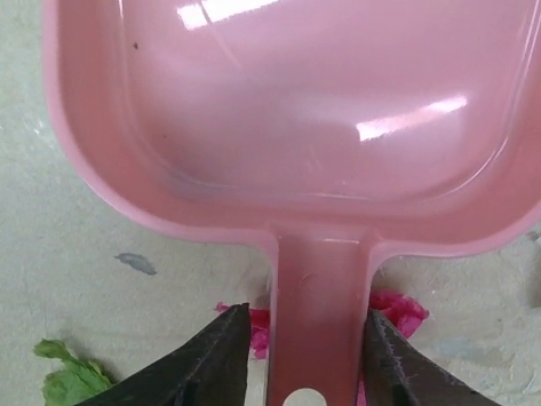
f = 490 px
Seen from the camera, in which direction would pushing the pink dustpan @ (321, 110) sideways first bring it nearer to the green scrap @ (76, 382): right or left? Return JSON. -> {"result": "left"}
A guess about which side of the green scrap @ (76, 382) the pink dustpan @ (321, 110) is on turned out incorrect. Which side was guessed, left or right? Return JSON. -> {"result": "left"}
